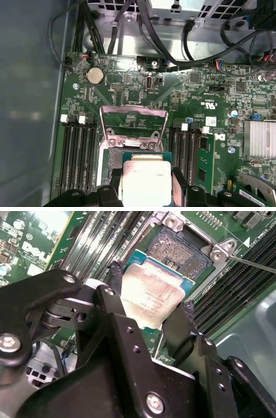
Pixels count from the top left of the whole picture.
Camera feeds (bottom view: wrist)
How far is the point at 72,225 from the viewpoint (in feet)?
0.487

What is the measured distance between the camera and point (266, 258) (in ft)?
0.601

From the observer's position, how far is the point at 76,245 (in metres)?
0.177

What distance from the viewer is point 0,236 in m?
0.178

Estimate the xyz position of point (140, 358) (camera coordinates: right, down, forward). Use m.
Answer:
(0.001, 0.015, 0.075)

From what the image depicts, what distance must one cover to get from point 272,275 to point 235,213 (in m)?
0.067

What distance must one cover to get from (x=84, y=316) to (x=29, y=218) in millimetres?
116

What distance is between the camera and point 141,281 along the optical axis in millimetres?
140

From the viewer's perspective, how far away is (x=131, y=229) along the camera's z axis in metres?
0.171

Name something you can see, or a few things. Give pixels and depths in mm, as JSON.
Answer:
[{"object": "cpu", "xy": [153, 297], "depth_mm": 146}, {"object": "thin metal rod", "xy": [271, 270], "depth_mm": 141}]

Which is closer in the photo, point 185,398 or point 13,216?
point 185,398

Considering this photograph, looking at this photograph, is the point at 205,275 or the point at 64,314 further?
the point at 205,275

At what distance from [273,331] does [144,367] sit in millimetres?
160

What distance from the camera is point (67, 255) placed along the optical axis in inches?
7.12

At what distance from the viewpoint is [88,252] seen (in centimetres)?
18.2

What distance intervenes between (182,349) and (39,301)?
8.2 centimetres

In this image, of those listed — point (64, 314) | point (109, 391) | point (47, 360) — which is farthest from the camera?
point (47, 360)

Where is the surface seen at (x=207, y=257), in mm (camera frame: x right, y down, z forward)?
(56, -46, 182)
